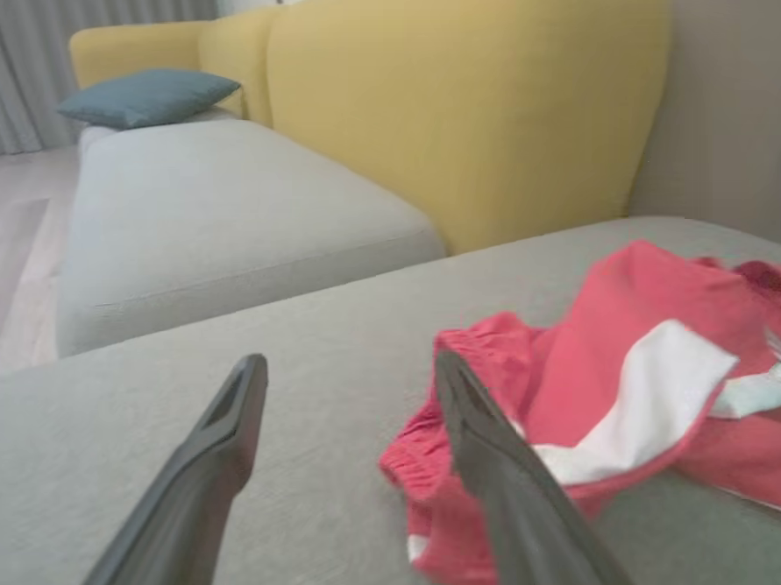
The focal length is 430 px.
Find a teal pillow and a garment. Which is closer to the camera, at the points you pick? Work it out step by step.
Teal pillow: at (151, 98), depth: about 137.3 cm
Garment: at (634, 391), depth: about 16.4 cm
Compare the depths: 16.4 < 137.3
Closer: garment
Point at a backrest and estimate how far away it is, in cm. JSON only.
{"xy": [478, 98], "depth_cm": 58.6}
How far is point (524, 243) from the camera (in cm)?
50.5
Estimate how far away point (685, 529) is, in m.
0.205
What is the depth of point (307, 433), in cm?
26.0
